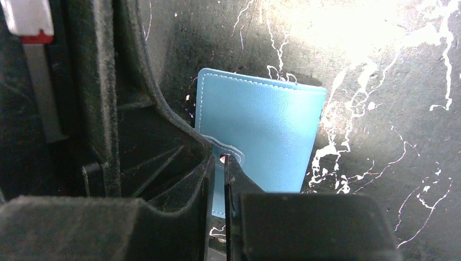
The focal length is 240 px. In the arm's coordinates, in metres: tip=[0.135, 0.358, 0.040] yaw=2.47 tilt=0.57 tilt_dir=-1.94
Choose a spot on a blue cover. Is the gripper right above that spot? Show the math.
Blue cover: pixel (258, 113)
Where the gripper would land: (226, 145)
Error right in the image ≈ 0.024 m
Error up in the image ≈ 0.029 m
Image right, in the arm's axes = (cos(yaw), sin(yaw)) = (cos(2.47), sin(2.47)) = (-0.783, 0.622)
Image up, in the arm's axes = (-sin(yaw), cos(yaw)) = (-0.622, -0.783)
Move = error right × image right + error up × image up = 0.024 × (-0.783, 0.622) + 0.029 × (-0.622, -0.783) = (-0.037, -0.008) m
Target = tip + move = (0.135, 0.358) + (-0.037, -0.008) = (0.098, 0.350) m
Distance to move = √((-0.037)² + (-0.008)²) = 0.038 m
Lined up (within 0.02 m)? 0.038 ≥ 0.02, so no
